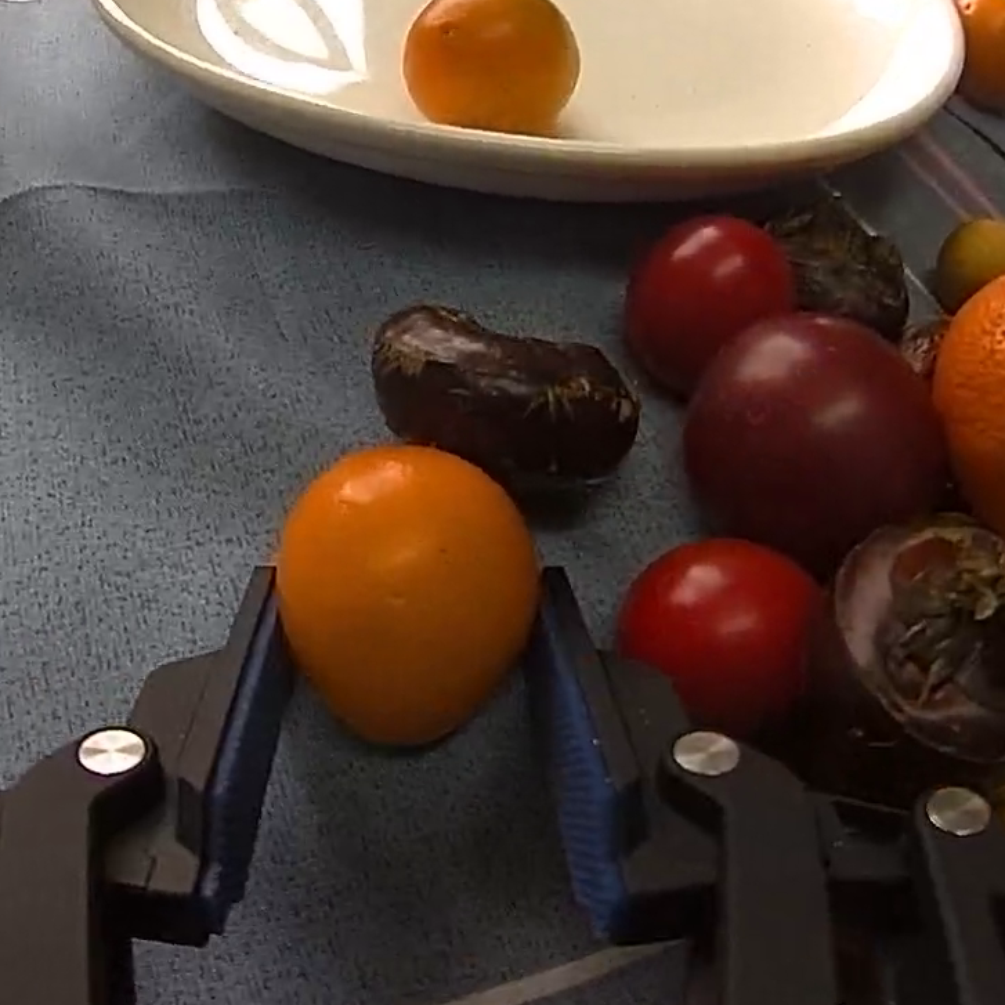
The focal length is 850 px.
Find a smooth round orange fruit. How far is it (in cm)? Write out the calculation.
Location: (404, 552)
Opposite edges: (306, 489), (500, 683)
Span in the image = sqrt((500 - 306)^2 + (683 - 489)^2) = 274 px
Real span: about 3.5 cm
Depth = focal length * real span / span in the image = 850 * 3.5 / 274 = 10.9 cm
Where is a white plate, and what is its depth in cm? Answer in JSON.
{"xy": [758, 28], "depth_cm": 22.5}
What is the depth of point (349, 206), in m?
0.179
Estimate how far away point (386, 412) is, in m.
0.128
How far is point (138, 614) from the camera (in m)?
0.126
